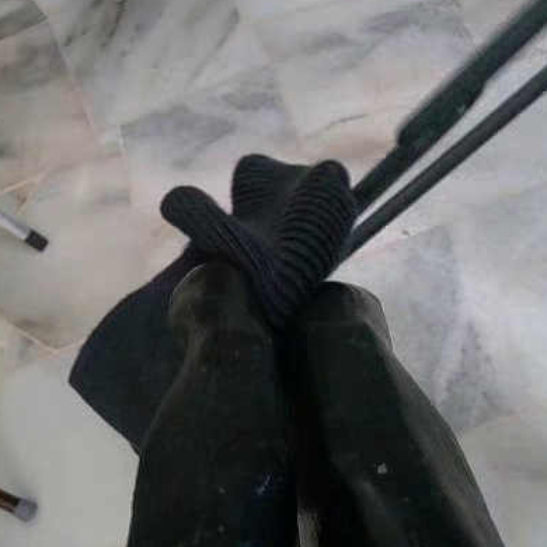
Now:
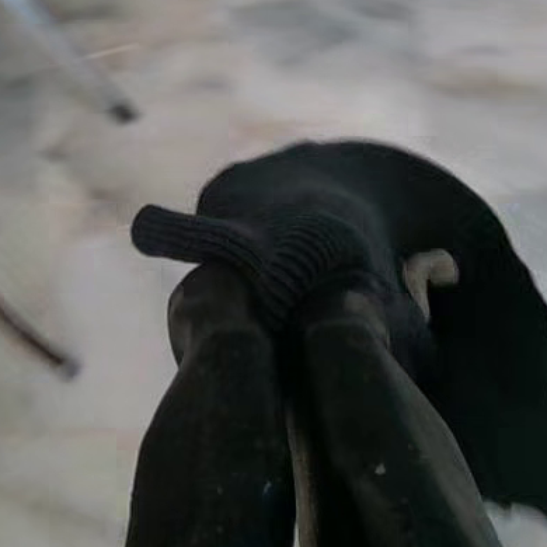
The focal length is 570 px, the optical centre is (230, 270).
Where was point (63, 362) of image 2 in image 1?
[19, 503]
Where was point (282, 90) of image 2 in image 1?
hidden
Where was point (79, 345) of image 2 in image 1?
[32, 483]
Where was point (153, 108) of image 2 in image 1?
[61, 233]
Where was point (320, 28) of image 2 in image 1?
[202, 128]
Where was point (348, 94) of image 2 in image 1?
hidden
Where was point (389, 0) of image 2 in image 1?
[257, 91]
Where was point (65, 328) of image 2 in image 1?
[15, 467]
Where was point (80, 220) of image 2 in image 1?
[11, 354]
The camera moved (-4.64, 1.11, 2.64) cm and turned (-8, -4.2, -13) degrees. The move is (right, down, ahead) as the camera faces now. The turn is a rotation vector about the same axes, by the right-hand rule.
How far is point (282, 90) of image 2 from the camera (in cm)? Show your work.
Match in image 1: hidden, so can't triangulate
Depth by eye ≈ 82.2 cm
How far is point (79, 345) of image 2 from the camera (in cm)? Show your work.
Match in image 1: (32, 483)
Lens distortion: small
Corrected for the turn = (32, 483) rotated by (8, 4.2, 13) degrees = (52, 351)
Disparity in x = 52 − 79 = -27 px
Pixels from centre = 52 − 230 = -178 px
Depth = (focal length × move right − pixels from centre × move ahead) / disparity = (570 × (-4.64) − (-178) × 2.64) / (-27) = (-2644.8 − (-469.92)) / (-27) = -2174.88 / (-27) = 80.6 cm
